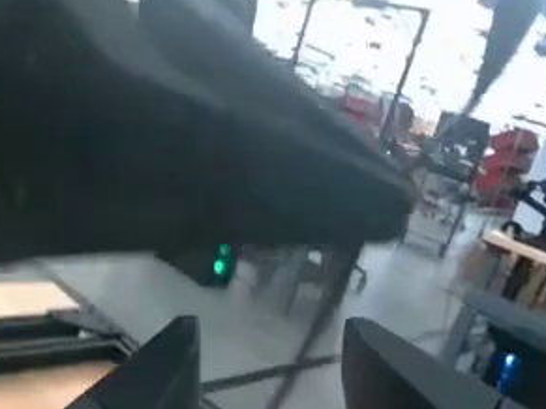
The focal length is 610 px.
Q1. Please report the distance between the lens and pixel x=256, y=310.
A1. Approx. 346.8 centimetres.

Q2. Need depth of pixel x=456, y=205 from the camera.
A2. Approx. 426.6 centimetres.

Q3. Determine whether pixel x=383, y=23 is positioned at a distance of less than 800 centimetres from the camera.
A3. Yes.

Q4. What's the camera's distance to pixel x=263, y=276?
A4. Approx. 393.7 centimetres.

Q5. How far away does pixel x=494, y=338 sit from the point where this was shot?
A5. Approx. 283.8 centimetres.

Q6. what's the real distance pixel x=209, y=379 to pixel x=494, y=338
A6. Approx. 133.2 centimetres.

